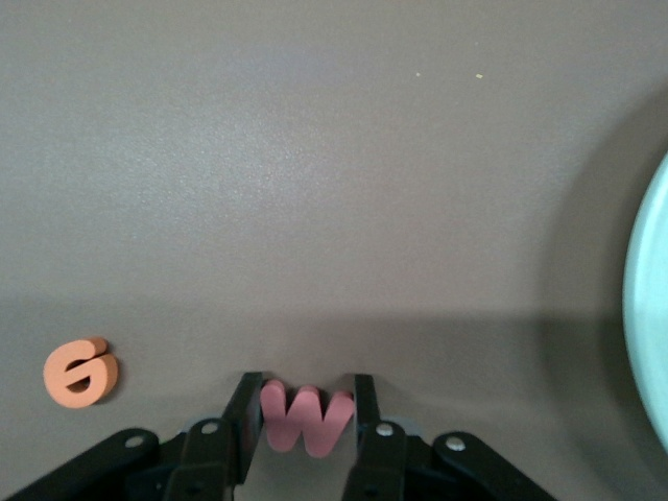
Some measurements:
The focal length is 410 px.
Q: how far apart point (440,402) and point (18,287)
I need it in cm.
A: 17.7
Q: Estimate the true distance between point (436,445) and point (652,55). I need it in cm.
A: 16.5
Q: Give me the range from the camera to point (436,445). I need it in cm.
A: 10.9
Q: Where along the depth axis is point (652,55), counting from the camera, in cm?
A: 15.4
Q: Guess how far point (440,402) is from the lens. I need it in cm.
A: 15.6
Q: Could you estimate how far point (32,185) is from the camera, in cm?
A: 16.5
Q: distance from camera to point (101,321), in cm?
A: 16.3
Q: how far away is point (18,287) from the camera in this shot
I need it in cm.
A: 16.5
